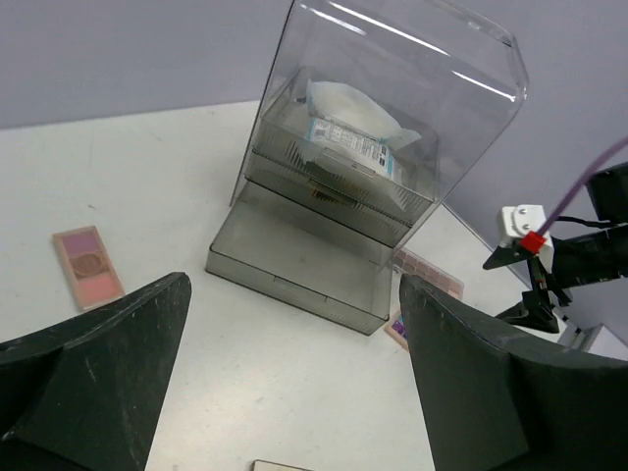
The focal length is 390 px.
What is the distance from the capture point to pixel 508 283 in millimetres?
696

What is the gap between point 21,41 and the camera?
46.9cm

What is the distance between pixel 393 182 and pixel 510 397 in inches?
17.16

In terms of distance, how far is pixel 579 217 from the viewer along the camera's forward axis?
0.677 metres

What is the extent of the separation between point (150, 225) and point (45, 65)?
253 mm

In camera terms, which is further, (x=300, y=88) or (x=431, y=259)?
(x=431, y=259)

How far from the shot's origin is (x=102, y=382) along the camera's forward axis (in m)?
0.090

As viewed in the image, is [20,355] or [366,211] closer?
[20,355]

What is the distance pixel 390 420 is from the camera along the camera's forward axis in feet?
1.488

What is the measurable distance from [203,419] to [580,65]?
2.443ft

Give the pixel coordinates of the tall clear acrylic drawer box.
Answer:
(392, 118)

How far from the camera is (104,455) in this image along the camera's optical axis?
3.58 inches

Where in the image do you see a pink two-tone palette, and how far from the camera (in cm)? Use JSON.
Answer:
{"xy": [88, 266], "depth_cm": 43.8}

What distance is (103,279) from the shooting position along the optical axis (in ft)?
1.426

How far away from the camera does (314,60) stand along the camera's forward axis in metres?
0.451

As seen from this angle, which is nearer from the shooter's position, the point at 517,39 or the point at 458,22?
the point at 458,22

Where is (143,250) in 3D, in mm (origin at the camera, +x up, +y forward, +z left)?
(-14, 482, 204)

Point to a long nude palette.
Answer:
(428, 273)

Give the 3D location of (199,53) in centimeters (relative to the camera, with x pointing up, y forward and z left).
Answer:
(30.9, 63.7, 17.8)

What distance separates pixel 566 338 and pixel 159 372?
0.755 m
